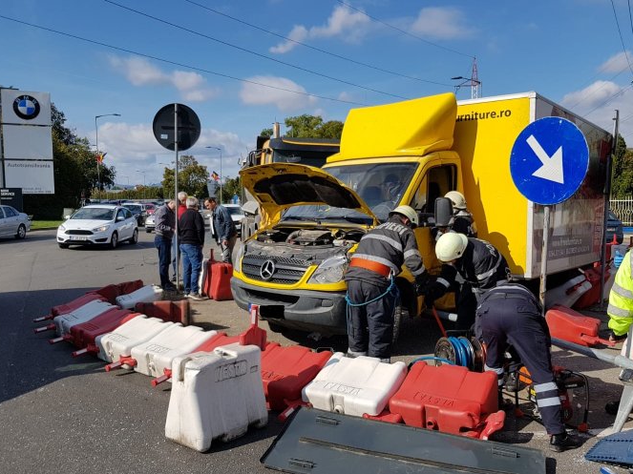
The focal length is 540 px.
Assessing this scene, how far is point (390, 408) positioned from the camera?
4230 millimetres

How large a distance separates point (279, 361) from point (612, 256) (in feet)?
24.4

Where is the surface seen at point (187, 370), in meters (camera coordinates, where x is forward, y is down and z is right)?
(3.87, 0.95, -0.92)

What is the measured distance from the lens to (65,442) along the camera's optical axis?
162 inches

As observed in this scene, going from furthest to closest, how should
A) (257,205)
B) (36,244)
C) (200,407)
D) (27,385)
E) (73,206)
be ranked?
(73,206) → (36,244) → (257,205) → (27,385) → (200,407)

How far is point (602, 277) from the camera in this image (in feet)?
28.9

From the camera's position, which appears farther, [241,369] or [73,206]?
[73,206]

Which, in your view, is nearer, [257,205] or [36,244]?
[257,205]

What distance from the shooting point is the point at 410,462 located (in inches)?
141

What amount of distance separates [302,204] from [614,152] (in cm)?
637

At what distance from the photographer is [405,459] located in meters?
3.61

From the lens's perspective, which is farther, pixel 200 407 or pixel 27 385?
pixel 27 385

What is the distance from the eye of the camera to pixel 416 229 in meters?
6.36

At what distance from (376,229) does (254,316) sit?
153 cm

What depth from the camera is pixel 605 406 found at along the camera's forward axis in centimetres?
467

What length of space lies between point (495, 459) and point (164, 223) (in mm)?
7815

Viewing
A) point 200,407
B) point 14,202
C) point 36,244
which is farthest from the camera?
point 14,202

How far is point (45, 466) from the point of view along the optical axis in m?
3.75

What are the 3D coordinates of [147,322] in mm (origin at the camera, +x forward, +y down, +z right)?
(6126, 968, -1903)

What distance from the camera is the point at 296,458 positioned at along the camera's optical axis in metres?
3.72

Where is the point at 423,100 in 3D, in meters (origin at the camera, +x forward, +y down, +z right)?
(7.17, -1.82, 1.43)

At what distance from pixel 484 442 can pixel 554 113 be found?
16.9 feet

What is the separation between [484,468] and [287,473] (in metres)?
1.29
